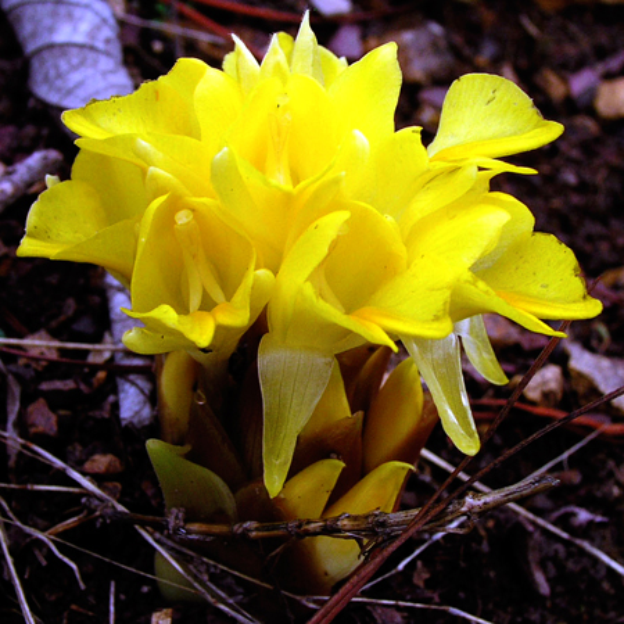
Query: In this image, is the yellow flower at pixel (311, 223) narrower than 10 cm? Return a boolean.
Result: true
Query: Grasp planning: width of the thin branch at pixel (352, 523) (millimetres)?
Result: 3 mm
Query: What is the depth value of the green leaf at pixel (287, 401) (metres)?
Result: 0.14 m
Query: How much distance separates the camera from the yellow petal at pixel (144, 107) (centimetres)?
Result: 15 cm
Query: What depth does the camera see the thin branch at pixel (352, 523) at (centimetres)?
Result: 15 cm
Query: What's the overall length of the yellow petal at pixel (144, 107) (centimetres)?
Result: 2 cm
